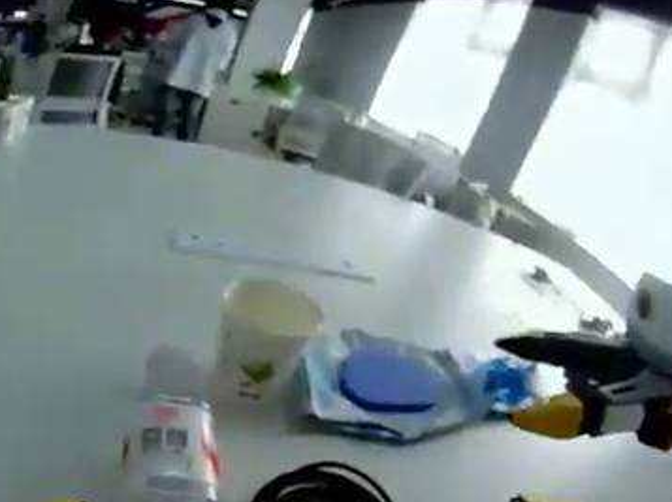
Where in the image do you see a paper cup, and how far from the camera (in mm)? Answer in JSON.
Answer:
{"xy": [264, 339], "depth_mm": 246}

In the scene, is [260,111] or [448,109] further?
[448,109]

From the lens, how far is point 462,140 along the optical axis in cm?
330.5

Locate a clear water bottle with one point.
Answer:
(170, 501)

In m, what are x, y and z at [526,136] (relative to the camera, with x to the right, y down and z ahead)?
(1.415, -0.911, 2.676)

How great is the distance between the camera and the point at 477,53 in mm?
3212

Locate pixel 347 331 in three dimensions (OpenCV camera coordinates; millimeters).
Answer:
(12, 83, 405)

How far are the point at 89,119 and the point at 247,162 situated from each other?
68.56 inches

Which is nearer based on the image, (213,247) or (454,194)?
(213,247)

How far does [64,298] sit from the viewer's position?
0.300 meters

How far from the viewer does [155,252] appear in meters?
0.426

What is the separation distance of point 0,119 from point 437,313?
2.949 ft

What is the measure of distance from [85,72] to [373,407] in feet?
7.859

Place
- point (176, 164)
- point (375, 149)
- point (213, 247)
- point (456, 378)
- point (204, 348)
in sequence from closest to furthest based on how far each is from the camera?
point (204, 348), point (456, 378), point (213, 247), point (176, 164), point (375, 149)

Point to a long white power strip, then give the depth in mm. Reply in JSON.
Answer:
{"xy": [270, 256], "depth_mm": 526}

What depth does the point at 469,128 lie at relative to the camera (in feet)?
10.661

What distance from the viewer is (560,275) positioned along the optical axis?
4.928 ft

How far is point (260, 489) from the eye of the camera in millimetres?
210

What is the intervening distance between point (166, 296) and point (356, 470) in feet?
0.805

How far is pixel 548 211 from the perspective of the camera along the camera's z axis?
8.094ft
